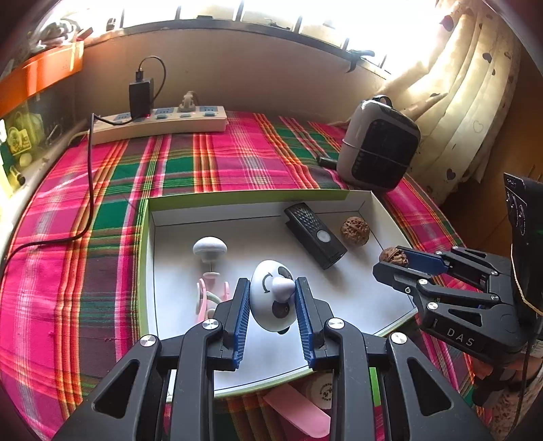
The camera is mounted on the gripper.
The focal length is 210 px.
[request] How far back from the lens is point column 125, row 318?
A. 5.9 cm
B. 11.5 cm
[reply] B. 11.5 cm
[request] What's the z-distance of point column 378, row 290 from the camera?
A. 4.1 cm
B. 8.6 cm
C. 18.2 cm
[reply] C. 18.2 cm
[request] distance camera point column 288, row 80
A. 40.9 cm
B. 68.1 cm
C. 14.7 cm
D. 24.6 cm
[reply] A. 40.9 cm
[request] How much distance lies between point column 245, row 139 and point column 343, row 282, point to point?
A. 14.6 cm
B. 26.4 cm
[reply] B. 26.4 cm
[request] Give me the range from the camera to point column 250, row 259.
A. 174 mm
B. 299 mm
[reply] A. 174 mm
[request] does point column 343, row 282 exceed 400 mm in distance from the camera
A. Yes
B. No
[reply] B. No
